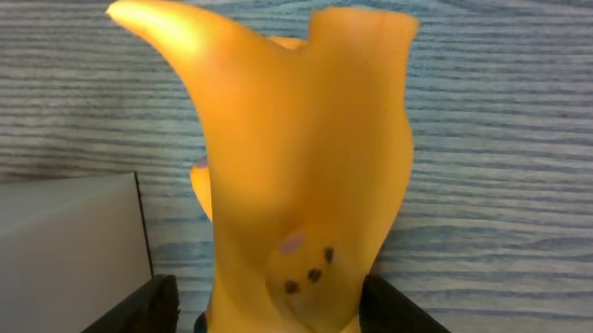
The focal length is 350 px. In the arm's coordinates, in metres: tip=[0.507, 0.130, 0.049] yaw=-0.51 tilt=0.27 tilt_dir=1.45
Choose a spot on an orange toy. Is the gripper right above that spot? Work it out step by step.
Orange toy: pixel (300, 99)
Going straight down, the gripper lands at: (261, 295)
Error right in the picture ≈ 0.010 m
Error up in the picture ≈ 0.052 m
Picture right, in the arm's axes = (cos(yaw), sin(yaw)) = (cos(-0.51), sin(-0.51)) = (0.873, -0.488)
Picture up, in the arm's axes = (-sin(yaw), cos(yaw)) = (0.488, 0.873)
Move = error right * picture right + error up * picture up = 0.010 * (0.873, -0.488) + 0.052 * (0.488, 0.873) = (0.034, 0.041) m
Goal = tip + move = (0.507, 0.130) + (0.034, 0.041) = (0.541, 0.171) m
Length of the move = sqrt(0.034^2 + 0.041^2) = 0.053 m
Lined up (within 0.02 m)? 0.053 >= 0.02, so no
